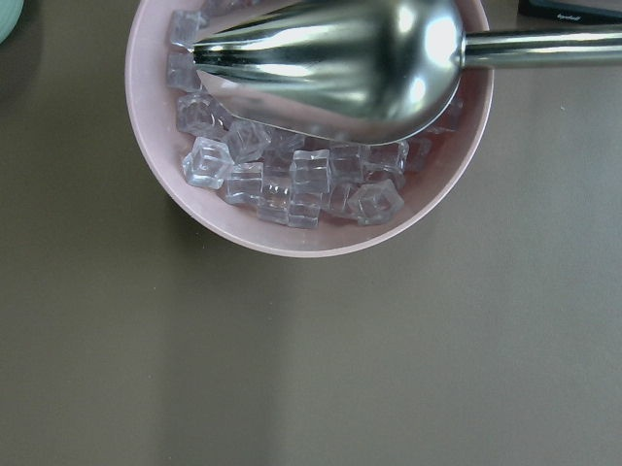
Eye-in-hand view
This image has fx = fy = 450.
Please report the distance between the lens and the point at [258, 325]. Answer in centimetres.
34.3
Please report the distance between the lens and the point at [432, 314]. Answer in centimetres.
33.8
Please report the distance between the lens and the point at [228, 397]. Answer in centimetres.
34.5
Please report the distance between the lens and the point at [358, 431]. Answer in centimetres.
34.1
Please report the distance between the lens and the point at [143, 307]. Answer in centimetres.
34.6
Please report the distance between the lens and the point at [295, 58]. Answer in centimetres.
23.6
